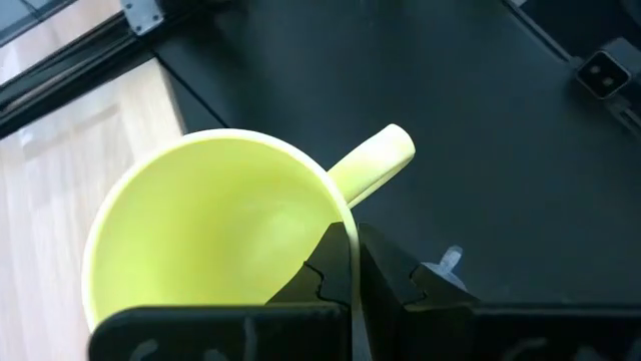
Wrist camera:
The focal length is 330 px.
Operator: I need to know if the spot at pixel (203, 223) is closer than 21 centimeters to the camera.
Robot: Yes.
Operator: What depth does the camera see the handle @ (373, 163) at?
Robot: 10.7 centimeters.
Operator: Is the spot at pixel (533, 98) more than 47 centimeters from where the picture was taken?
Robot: No.
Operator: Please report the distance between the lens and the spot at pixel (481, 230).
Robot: 34.2 centimeters.
